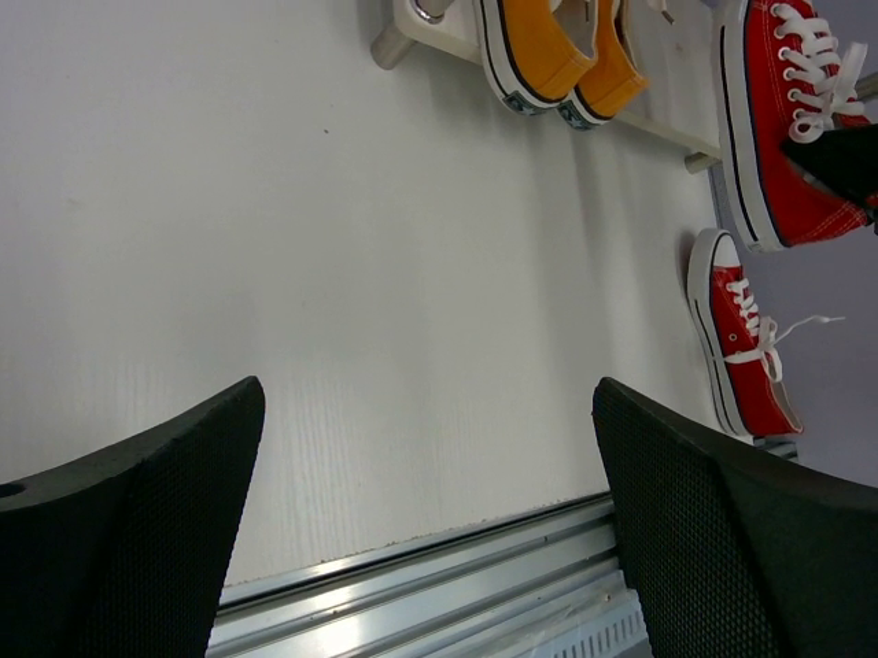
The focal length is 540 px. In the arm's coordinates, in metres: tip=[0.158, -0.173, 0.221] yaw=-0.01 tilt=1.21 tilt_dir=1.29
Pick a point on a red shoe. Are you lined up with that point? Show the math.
Red shoe: pixel (785, 82)
Spot straight below the gripper: (226, 434)
Error right in the image ≈ 0.341 m
Error up in the image ≈ 0.269 m
Image right, in the arm's axes = (cos(yaw), sin(yaw)) = (cos(-0.01), sin(-0.01)) = (1.000, -0.010)
Image up, in the arm's axes = (-sin(yaw), cos(yaw)) = (0.010, 1.000)
Move = error right × image right + error up × image up = 0.341 × (1.000, -0.010) + 0.269 × (0.010, 1.000) = (0.344, 0.266) m
Goal = tip + move = (0.158, -0.173) + (0.344, 0.266) = (0.502, 0.093) m
Length of the move = √(0.344² + 0.266²) = 0.435 m
Lined up (within 0.02 m)? 0.435 ≥ 0.02, so no
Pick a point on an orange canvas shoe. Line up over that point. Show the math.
Orange canvas shoe: pixel (531, 61)
Spot straight below the gripper: (226, 434)
Error right in the image ≈ 0.151 m
Error up in the image ≈ 0.256 m
Image right, in the arm's axes = (cos(yaw), sin(yaw)) = (cos(-0.01), sin(-0.01)) = (1.000, -0.010)
Image up, in the arm's axes = (-sin(yaw), cos(yaw)) = (0.010, 1.000)
Move = error right × image right + error up × image up = 0.151 × (1.000, -0.010) + 0.256 × (0.010, 1.000) = (0.154, 0.254) m
Goal = tip + move = (0.158, -0.173) + (0.154, 0.254) = (0.312, 0.081) m
Length of the move = √(0.154² + 0.254²) = 0.297 m
Lined up before the move (within 0.02 m)? 0.297 ≥ 0.02, so no
